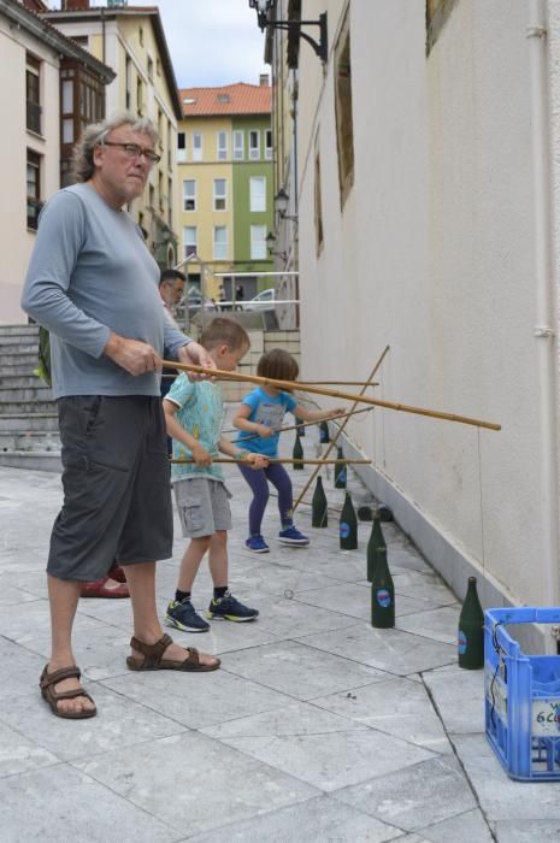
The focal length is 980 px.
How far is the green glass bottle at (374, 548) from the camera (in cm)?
496.9
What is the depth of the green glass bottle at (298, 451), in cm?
1045.3
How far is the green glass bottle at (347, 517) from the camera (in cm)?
609.0
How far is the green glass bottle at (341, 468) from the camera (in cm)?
870.3
